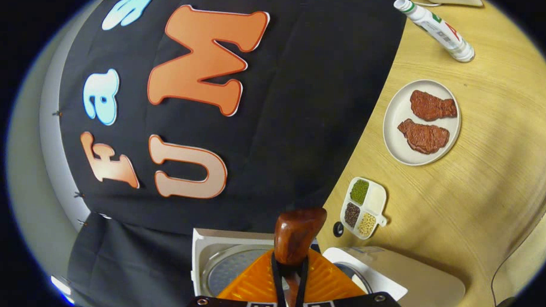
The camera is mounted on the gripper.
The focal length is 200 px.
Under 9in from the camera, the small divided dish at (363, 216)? Nope.
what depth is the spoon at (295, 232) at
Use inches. About 3.9in.
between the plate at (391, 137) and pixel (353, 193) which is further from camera Pixel (353, 193).
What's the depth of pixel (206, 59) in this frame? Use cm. About 47.2cm.
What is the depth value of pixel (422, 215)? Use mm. About 283mm.
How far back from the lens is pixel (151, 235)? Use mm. About 758mm.
